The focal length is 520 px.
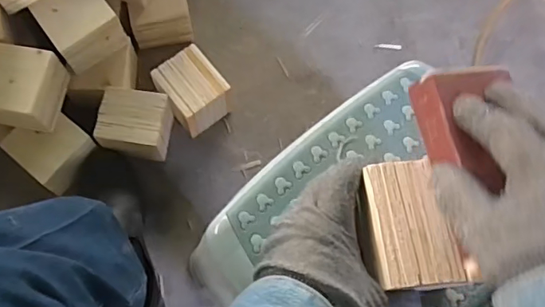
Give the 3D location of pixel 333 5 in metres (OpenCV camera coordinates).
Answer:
(0.105, -0.256, 0.903)

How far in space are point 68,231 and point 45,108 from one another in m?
0.228

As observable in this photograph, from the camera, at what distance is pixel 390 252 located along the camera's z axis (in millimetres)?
392

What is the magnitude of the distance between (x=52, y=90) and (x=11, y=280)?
445 mm

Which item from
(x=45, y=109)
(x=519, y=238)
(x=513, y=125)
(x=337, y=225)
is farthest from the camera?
(x=45, y=109)

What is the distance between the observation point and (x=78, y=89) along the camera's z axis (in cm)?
77.6

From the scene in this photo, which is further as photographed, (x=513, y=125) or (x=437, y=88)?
(x=437, y=88)

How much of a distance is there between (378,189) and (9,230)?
335 mm

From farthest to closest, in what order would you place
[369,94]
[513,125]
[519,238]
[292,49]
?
[292,49] > [369,94] > [513,125] > [519,238]

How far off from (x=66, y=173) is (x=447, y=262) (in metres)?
0.558

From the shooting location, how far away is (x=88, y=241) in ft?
1.896

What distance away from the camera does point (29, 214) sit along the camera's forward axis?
0.516 m

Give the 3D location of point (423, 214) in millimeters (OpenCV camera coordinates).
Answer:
(112, 45, 403)

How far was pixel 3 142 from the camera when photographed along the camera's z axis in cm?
72.3

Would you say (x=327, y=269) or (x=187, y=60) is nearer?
(x=327, y=269)

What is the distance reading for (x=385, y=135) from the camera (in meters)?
0.522

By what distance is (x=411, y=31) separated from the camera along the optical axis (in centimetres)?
89.3

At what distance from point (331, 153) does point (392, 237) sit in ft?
0.442

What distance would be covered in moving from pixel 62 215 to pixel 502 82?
45.2cm

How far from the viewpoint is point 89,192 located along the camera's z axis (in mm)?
761

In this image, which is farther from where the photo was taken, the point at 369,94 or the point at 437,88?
the point at 369,94

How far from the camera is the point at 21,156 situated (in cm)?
72.5

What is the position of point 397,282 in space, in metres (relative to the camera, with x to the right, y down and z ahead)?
(0.088, 0.092, 0.387)
